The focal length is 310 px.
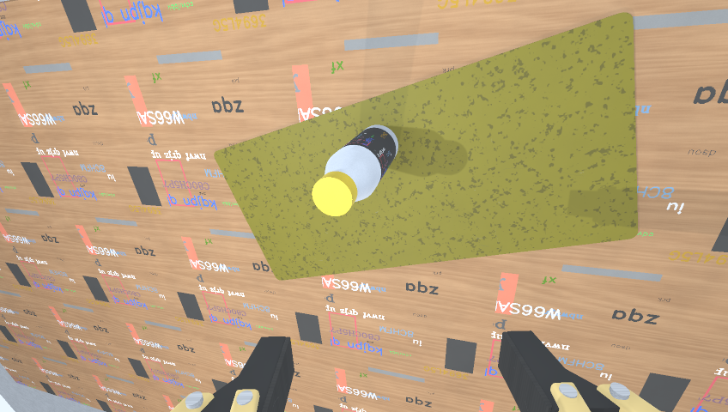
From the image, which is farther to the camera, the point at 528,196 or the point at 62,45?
the point at 62,45

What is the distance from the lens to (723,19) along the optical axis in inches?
9.12

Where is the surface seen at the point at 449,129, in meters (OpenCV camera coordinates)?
(0.087, -0.078, 0.315)

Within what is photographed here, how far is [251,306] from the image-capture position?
0.53m

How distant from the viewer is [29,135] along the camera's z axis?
49.0 centimetres

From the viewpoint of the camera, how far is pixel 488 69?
28.4cm

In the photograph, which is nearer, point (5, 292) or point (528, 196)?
point (528, 196)

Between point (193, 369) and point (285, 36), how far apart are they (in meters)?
0.69

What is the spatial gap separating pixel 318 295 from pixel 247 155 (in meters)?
0.23

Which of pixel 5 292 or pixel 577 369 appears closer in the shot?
pixel 577 369

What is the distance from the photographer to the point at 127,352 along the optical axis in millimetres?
716

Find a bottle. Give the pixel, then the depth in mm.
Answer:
[355,170], 231 mm

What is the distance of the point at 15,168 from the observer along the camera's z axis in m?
0.54

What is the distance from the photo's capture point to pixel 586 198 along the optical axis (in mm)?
308

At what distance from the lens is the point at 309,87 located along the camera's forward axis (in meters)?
0.34

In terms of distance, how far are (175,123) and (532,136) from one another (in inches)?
16.73

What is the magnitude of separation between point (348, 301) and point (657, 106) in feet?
1.33

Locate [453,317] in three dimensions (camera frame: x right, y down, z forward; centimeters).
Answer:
(12.1, 15.0, 41.9)
